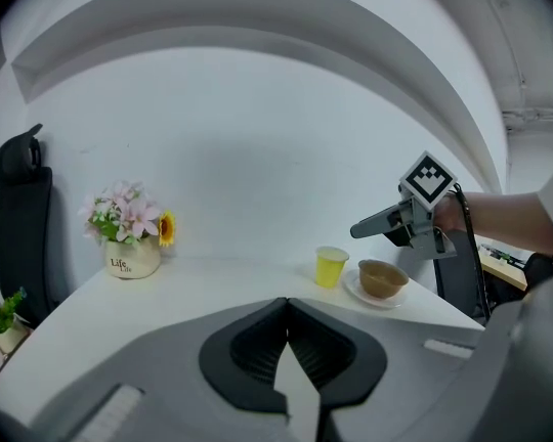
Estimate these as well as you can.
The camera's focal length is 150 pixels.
**The small white plate at (351, 288) to the yellow cup at (330, 267), how far in cm? No need to be exact.**
7

**What is the distance between the point at (299, 305) and the point at (260, 93), measured point to point in cm? No need to be exact.**
44

**From where this photo was taken, how far away is the yellow cup at (330, 267) in cm? No need to be exact.**
30

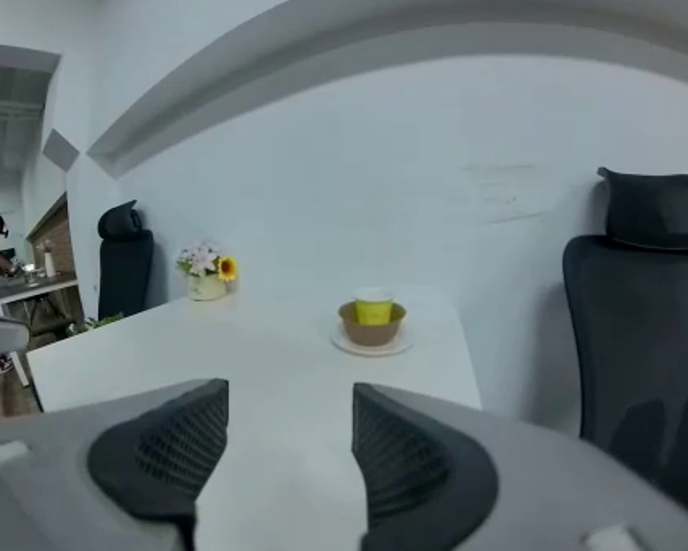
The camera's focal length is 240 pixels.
**The point at (305, 437) to the brown bowl at (373, 324), how far in cm? No need to be exact.**
20

**What is the distance between the point at (298, 202) and the point at (173, 158), measured point to point in cm? No need to be exact.**
60

**From where this photo was taken, how far away is the brown bowl at (373, 324) in cm? No need to be exact.**
39

